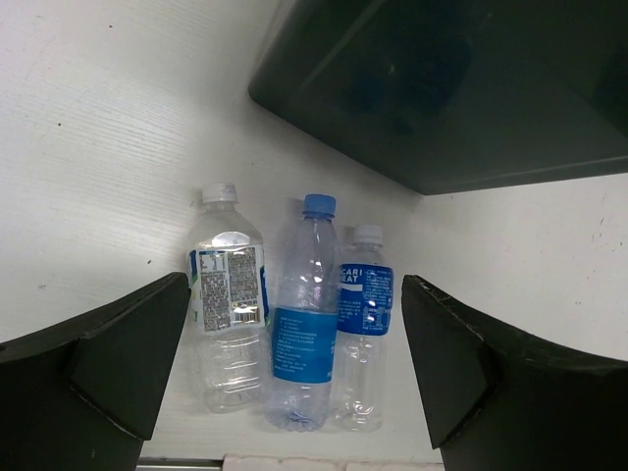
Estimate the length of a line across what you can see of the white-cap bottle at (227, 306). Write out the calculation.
Actual span ≈ 19.3 cm
Opposite edges: (224, 183), (231, 410)
Apparent span = √((231 - 224)² + (410 - 183)²) = 227 px
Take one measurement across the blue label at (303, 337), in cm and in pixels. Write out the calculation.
Actual span ≈ 6.4 cm
Opposite edges: (298, 382), (306, 312)
Apparent span = √((306 - 298)² + (382 - 312)²) = 70 px
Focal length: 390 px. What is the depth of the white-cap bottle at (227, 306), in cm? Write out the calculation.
Depth = focal length · actual span / apparent span = 390 · 19.3 / 227 = 33.2 cm
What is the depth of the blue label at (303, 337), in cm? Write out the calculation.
Depth = focal length · actual span / apparent span = 390 · 6.4 / 70 = 35.7 cm
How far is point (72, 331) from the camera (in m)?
0.088
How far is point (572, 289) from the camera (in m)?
0.622
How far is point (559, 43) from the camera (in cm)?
19.3
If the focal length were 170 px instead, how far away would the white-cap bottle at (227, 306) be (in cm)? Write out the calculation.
Depth = focal length · actual span / apparent span = 170 · 19.3 / 227 = 14.5 cm
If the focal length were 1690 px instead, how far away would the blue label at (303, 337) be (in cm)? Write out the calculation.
Depth = focal length · actual span / apparent span = 1690 · 6.4 / 70 = 154.5 cm
